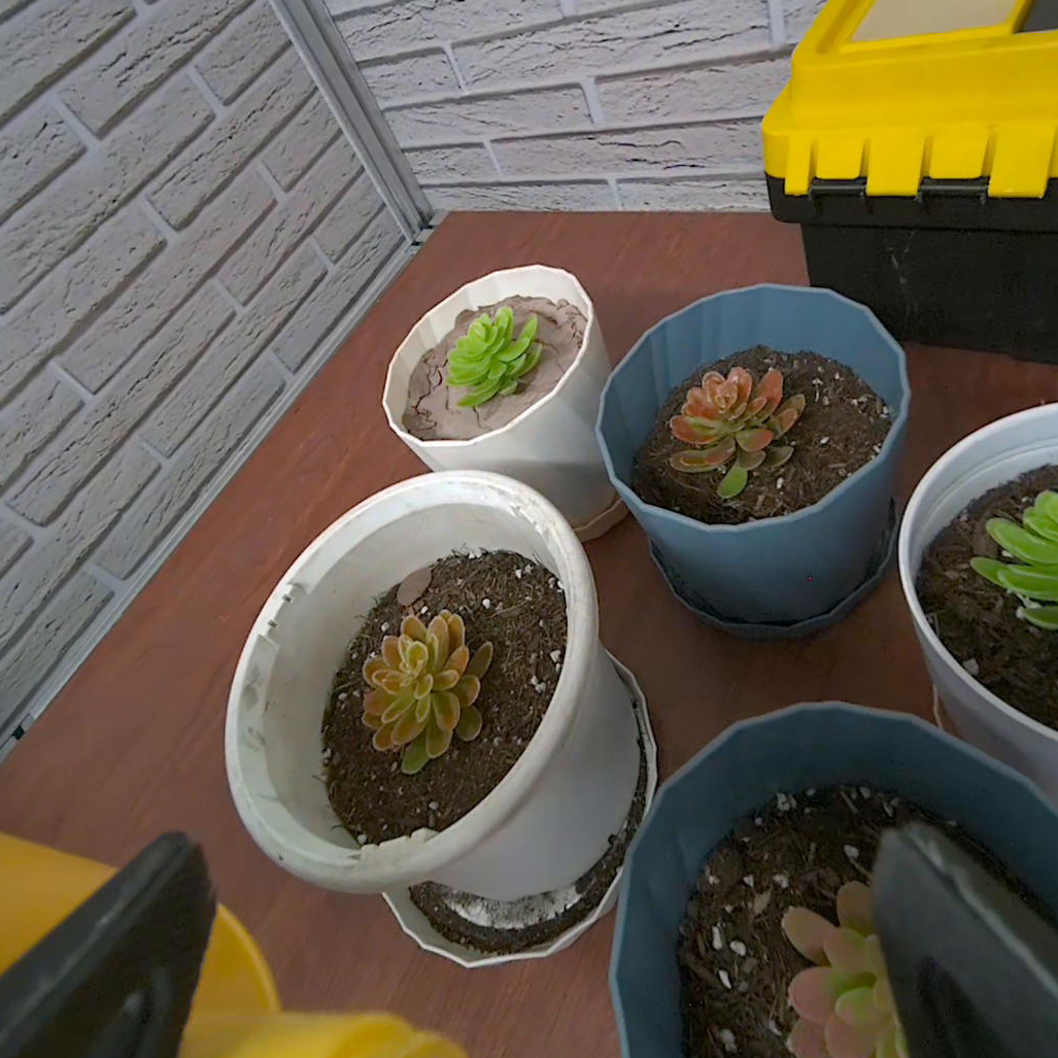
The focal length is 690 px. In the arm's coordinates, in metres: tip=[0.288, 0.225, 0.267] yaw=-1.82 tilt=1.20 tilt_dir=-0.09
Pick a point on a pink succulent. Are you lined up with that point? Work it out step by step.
Pink succulent: pixel (835, 985)
Going straight down, the gripper lands at: (765, 1013)
Error right in the image ~ 0.024 m
Error up in the image ~ 0.005 m
Image right, in the arm's axes = (cos(yaw), sin(yaw)) = (cos(-1.82), sin(-1.82)) = (-0.247, -0.969)
Image up, in the arm's axes = (-sin(yaw), cos(yaw)) = (0.969, -0.247)
Move = error right * image right + error up * image up = 0.024 * (-0.247, -0.969) + 0.005 * (0.969, -0.247) = (-0.001, -0.024) m
Target = tip + move = (0.288, 0.225) + (-0.001, -0.024) = (0.287, 0.201) m
Length of the move = sqrt((-0.001)**2 + (-0.024)**2) = 0.024 m
Lined up (within 0.02 m)? 0.024 >= 0.02, so no
